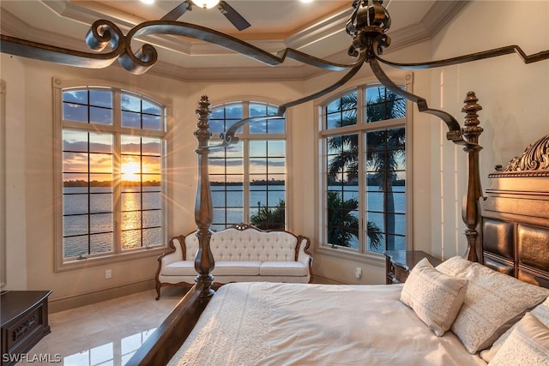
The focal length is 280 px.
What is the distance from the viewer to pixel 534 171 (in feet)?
5.11

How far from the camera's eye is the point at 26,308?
2.60m

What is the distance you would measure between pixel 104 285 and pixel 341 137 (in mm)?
3965

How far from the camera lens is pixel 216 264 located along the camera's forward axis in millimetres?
3930

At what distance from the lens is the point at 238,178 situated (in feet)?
15.5

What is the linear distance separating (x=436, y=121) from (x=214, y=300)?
9.61 ft

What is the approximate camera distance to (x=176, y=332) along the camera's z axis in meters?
1.43

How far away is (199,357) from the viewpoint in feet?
3.81

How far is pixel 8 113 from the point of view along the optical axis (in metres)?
3.10

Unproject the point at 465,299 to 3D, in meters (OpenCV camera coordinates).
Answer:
(0.99, 0.61, 1.47)

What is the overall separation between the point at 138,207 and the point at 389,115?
3.85 metres

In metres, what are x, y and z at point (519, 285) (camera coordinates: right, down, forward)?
(1.19, 0.50, 1.37)

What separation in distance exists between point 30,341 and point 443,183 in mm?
4385

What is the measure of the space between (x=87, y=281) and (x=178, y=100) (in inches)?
115

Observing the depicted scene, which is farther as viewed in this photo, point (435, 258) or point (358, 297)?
point (435, 258)

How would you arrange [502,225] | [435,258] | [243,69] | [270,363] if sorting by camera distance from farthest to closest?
[243,69]
[435,258]
[502,225]
[270,363]

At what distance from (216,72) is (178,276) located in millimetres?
3155

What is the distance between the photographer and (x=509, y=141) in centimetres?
214

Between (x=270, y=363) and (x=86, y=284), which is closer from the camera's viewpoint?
(x=270, y=363)

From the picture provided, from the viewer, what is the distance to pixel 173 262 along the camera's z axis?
4.08 m

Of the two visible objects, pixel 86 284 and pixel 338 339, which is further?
pixel 86 284

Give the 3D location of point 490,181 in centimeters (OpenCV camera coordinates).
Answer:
(178, -1, 232)

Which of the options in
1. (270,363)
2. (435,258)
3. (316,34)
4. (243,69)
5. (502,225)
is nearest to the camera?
(270,363)
